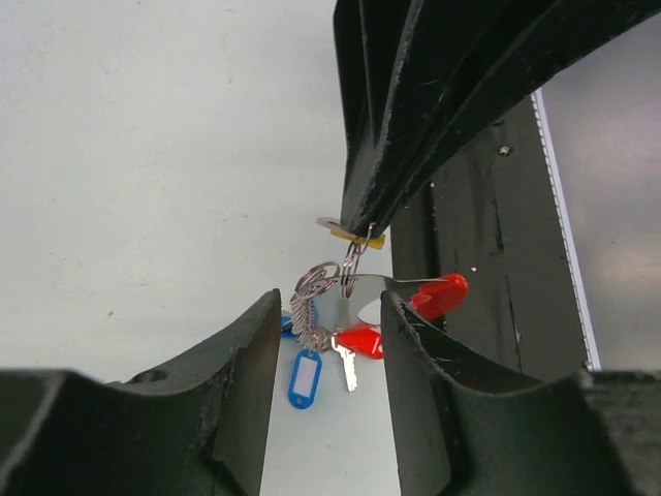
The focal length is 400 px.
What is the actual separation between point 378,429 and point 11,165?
0.432 meters

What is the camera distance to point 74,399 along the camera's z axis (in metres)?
0.037

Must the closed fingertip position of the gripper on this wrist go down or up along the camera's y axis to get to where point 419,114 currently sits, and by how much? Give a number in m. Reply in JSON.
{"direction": "up", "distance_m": 0.054}

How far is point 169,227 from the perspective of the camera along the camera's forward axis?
379 millimetres

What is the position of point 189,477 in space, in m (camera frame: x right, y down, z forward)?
(-0.023, 0.036, 0.064)

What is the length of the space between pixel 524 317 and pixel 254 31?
41.8cm

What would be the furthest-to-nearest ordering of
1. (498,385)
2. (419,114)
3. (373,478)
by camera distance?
(373,478) > (419,114) > (498,385)

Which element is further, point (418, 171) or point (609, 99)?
point (609, 99)

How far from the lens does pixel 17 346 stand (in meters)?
0.341

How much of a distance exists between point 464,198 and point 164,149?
0.303 metres

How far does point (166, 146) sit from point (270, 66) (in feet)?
0.470

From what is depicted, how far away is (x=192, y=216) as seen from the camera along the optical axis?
38.3 centimetres

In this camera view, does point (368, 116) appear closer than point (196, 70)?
Yes

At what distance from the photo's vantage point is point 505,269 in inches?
14.32

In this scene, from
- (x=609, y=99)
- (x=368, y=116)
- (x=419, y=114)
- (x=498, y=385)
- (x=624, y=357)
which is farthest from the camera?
(x=609, y=99)

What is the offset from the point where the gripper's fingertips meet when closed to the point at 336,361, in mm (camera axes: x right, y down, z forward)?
(4, 75, 190)

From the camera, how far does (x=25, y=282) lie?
0.360m

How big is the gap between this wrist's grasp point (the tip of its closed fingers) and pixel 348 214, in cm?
3.2

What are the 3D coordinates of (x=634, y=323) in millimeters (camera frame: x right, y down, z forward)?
(263, 64, 349)

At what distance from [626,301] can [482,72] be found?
1.158ft

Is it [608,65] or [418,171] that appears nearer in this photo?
[418,171]

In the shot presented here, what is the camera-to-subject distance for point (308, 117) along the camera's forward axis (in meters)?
0.422

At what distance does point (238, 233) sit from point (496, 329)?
0.808 feet

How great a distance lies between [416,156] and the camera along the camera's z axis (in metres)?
0.119

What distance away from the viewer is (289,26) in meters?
0.464

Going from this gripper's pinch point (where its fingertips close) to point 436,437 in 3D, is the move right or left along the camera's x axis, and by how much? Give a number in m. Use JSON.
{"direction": "right", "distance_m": 0.019}

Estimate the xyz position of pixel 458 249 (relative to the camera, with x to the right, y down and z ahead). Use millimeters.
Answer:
(114, -2, 371)
